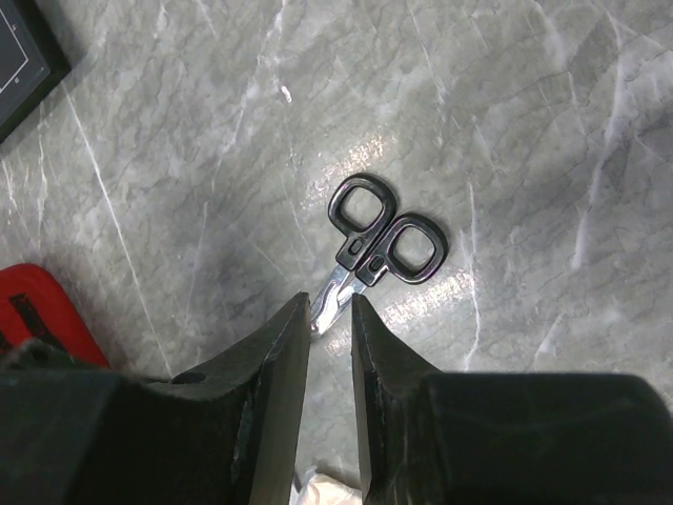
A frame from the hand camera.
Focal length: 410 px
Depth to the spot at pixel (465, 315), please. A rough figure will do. 20 cm.
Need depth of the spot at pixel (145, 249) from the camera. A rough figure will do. 28 cm.
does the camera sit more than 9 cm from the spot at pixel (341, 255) Yep.
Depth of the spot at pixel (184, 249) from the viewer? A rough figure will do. 26 cm.
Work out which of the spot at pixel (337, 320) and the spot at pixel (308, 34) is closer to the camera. The spot at pixel (308, 34).
